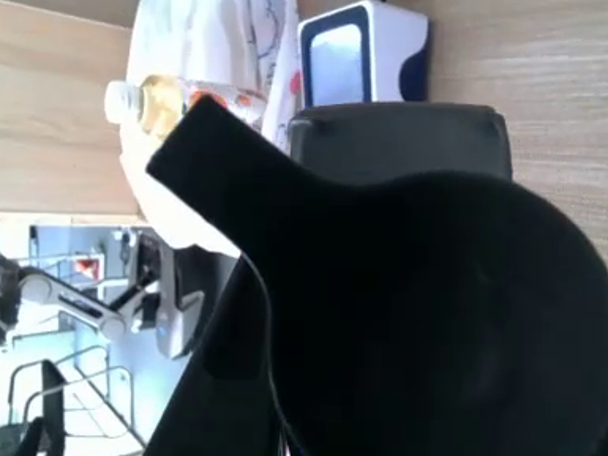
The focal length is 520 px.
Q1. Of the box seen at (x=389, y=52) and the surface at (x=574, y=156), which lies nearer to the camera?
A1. the surface at (x=574, y=156)

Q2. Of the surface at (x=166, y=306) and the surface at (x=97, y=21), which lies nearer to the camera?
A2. the surface at (x=97, y=21)

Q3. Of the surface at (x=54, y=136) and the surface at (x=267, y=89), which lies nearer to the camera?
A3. the surface at (x=267, y=89)

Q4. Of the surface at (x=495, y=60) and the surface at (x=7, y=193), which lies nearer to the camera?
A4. the surface at (x=495, y=60)

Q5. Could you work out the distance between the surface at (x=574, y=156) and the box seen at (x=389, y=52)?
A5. 15.4 cm

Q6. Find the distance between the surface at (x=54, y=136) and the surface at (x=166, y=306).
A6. 147.4 cm

